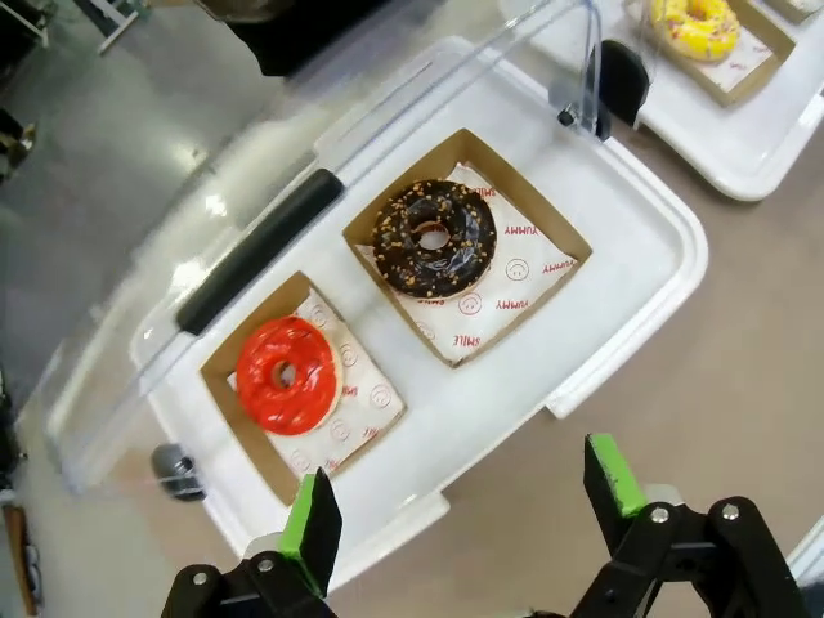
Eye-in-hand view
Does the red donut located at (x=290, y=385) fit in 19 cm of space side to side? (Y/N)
Y
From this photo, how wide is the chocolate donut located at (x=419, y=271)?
8.9 cm
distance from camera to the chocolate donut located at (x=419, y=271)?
33.1 cm
